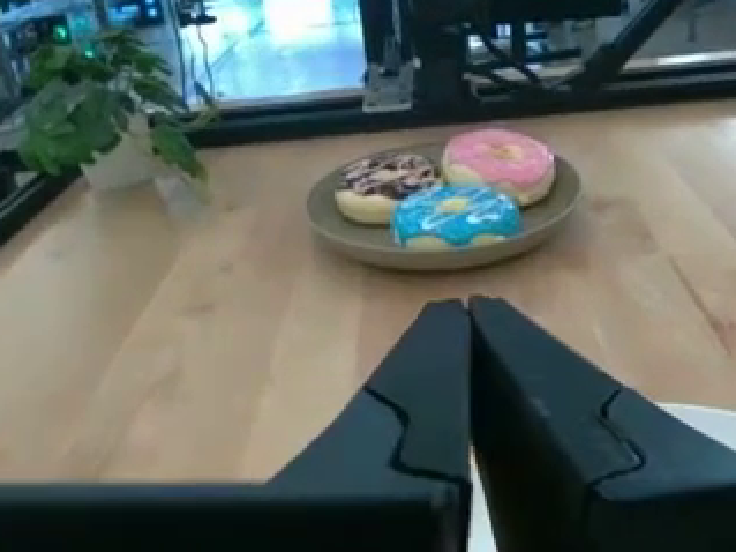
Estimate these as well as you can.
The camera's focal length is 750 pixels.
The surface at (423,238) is 19 millimetres above the table.
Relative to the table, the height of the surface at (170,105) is 55 millimetres.
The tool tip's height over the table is 173 millimetres.
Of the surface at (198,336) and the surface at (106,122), the surface at (198,336) is lower.
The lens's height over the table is 237 millimetres.
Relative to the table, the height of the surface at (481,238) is 17 millimetres.
